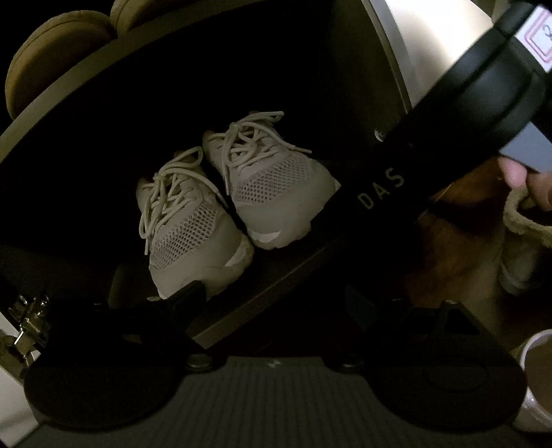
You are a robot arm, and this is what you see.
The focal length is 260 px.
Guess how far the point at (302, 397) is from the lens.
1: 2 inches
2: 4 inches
1: 2 inches
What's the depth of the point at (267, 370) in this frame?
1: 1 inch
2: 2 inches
2: 2 inches
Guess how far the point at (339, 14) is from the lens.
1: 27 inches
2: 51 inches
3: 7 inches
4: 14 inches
3: 7 inches
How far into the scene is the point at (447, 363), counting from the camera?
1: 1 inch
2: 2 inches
2: 2 inches
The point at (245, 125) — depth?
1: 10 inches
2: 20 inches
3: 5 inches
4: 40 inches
1: 10 inches
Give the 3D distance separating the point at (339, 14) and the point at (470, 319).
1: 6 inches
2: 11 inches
2: 11 inches
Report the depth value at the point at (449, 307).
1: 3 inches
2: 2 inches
1: 3 inches
